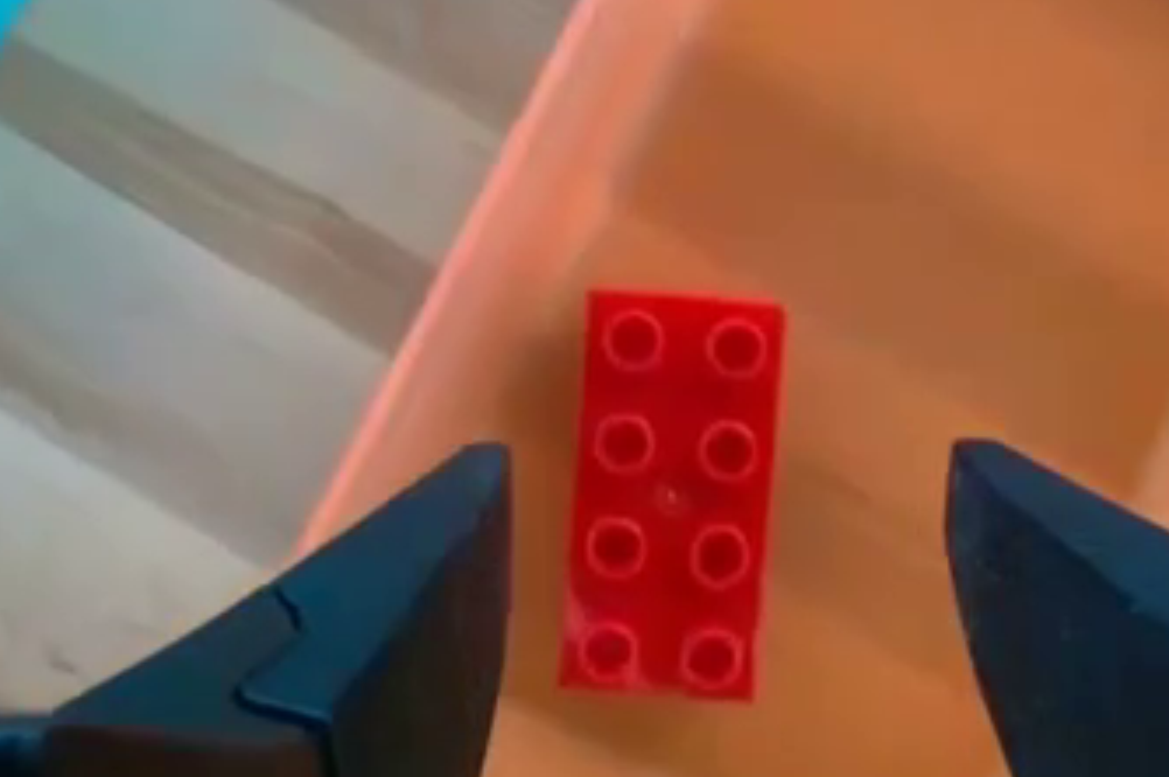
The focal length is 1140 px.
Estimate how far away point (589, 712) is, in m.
0.200
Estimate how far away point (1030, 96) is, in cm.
20.2
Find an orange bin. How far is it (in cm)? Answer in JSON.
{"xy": [1139, 57], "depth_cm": 20.2}
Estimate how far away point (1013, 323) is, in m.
0.202
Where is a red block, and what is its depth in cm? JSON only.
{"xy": [687, 355], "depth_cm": 17.9}
